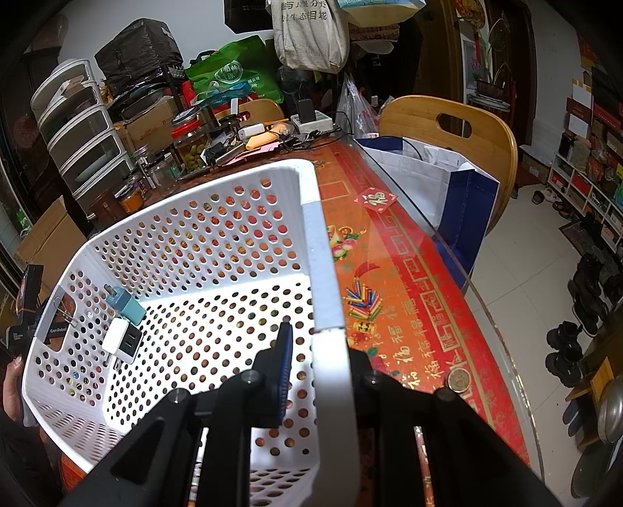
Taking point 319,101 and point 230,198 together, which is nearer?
point 230,198

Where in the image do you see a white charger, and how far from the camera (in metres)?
(123, 339), 0.207 metres

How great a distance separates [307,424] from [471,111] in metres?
0.609

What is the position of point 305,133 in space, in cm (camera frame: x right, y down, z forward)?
(-0.7, -34.1, 54.4)

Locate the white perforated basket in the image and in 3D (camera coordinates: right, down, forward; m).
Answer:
(331,351), at (0.007, 0.026, 0.072)

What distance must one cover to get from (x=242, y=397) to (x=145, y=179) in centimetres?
77.5

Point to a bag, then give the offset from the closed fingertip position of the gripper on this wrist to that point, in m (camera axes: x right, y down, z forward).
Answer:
[448,187], offset (0.269, -0.191, 0.260)

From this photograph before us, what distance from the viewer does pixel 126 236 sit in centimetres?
20.9

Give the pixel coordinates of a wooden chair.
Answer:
(448, 129)

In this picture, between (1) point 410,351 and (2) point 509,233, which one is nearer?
(1) point 410,351

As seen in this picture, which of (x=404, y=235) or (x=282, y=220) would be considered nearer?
(x=282, y=220)

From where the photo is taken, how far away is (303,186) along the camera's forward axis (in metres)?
0.139

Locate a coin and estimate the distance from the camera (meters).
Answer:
[458,380], 0.154 meters

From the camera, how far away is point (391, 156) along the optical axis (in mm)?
435

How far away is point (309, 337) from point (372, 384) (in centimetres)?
13.1

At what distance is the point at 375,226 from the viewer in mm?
299

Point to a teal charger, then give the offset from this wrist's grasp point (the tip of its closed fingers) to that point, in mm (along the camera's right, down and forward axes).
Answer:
(125,304), offset (-232, 10, 105)

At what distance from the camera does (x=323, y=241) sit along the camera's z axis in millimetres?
103

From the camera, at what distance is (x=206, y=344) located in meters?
0.215

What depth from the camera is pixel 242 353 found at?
202mm

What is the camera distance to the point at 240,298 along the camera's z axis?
0.246 metres

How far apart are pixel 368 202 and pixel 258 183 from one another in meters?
0.204

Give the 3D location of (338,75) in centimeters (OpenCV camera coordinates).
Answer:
(10.8, -69.5, 65.6)
